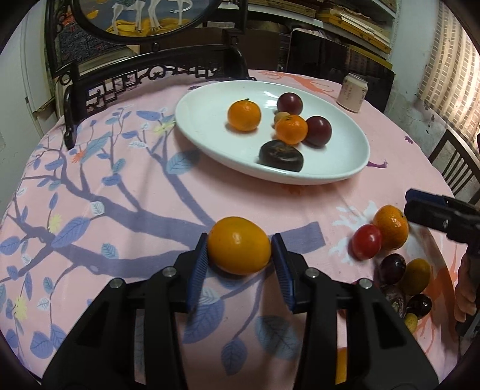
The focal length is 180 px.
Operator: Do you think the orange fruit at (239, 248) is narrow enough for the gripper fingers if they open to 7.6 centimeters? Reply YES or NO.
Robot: YES
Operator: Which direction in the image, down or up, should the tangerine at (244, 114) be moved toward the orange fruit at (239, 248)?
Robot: down
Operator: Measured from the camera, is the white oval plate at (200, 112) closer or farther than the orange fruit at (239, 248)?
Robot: farther
